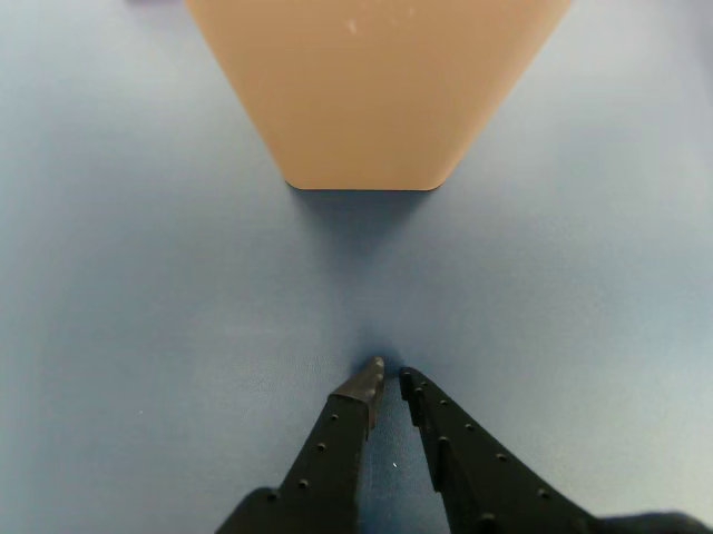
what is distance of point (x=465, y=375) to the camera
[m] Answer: Maybe 0.135 metres.
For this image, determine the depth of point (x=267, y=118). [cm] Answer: Close to 9.9 centimetres.
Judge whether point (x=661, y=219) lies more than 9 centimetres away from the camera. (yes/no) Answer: yes
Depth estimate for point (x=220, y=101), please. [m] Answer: About 0.156 metres.
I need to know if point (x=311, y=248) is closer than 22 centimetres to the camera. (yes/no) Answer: yes
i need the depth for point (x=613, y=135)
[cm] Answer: Somewhere near 15.3 centimetres.
